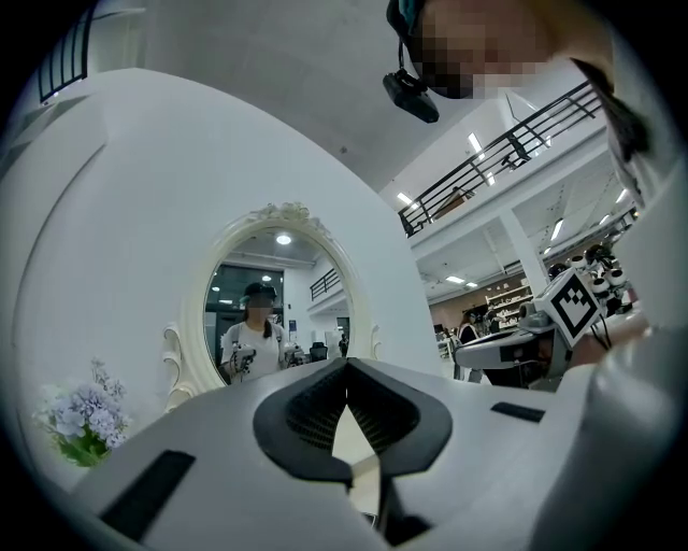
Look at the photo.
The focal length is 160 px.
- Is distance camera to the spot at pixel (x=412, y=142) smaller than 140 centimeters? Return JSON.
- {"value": false}
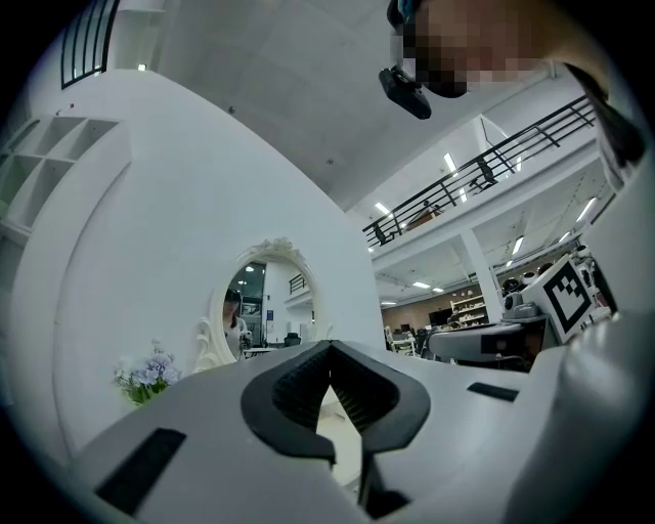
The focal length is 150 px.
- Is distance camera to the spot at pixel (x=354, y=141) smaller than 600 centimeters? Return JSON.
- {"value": true}
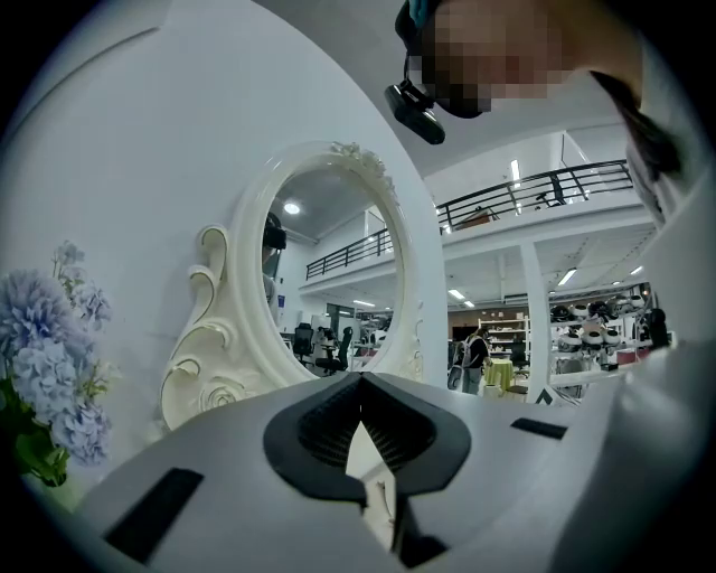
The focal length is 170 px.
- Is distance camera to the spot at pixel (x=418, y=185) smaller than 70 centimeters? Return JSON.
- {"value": false}
